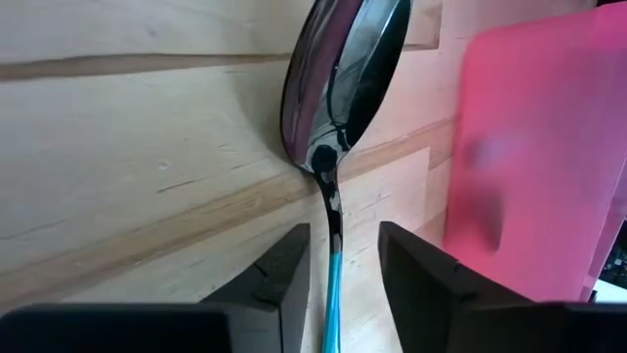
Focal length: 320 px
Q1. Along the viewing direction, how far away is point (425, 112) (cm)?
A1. Maybe 14 centimetres.

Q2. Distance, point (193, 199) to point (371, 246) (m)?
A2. About 0.08 metres, straight-line.

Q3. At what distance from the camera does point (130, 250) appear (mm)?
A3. Its depth is about 72 millimetres.

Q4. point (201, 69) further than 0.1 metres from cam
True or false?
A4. False.

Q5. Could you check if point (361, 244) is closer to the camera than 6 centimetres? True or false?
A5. False.

